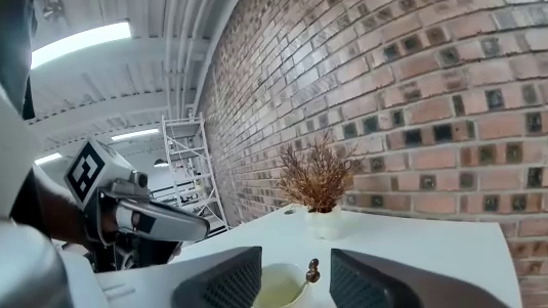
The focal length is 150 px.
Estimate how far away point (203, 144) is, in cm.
222.0
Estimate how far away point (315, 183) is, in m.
0.356
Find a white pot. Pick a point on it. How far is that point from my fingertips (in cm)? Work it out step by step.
Where the fingertips would meet: pixel (287, 247), depth ≈ 10.7 cm
White pot: pixel (324, 225), depth ≈ 39.3 cm
Forward = object depth - fingertip depth = 39.3 - 10.7 = 28.6 cm
Right of the fingertips ≈ 7.9 cm
Down from the fingertips ≈ 8.1 cm
Total distance = √(forward² + right² + down²) = √(28.6² + 7.9² + 8.1²) = 30.8 cm
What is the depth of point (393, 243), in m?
0.311
